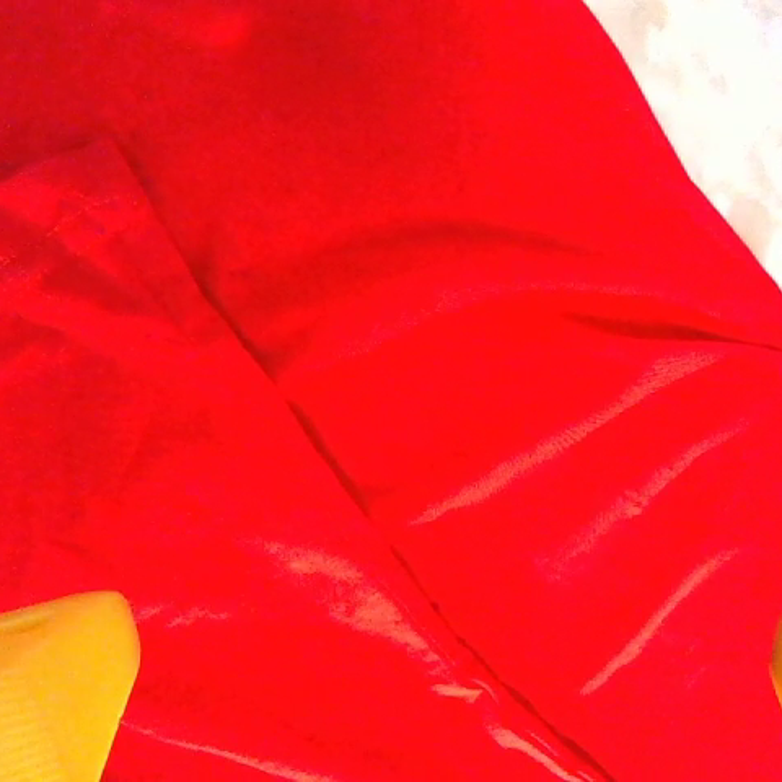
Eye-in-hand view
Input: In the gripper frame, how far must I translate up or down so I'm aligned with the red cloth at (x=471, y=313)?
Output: 0.2 cm up
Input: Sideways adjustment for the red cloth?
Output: 0.6 cm right
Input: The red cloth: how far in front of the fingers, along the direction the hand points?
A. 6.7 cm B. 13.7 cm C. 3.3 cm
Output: B
